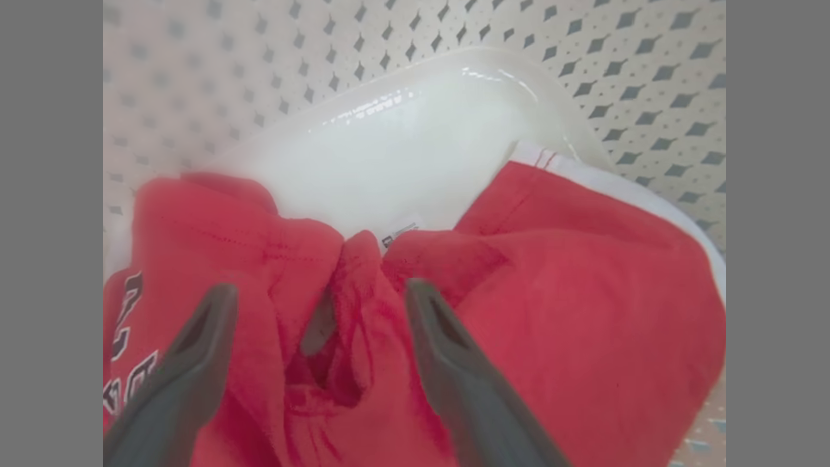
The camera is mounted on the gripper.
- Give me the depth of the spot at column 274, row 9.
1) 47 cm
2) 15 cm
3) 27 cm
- 2) 15 cm
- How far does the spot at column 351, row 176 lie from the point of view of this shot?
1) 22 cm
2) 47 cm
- 1) 22 cm
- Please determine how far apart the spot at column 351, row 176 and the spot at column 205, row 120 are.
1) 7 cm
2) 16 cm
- 1) 7 cm
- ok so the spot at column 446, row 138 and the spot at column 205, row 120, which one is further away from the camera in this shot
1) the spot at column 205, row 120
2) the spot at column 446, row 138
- 2) the spot at column 446, row 138
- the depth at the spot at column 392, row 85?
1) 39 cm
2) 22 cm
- 2) 22 cm
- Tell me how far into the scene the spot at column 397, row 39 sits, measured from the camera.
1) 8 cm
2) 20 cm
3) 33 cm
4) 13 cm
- 2) 20 cm
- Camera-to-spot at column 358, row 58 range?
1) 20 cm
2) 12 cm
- 1) 20 cm
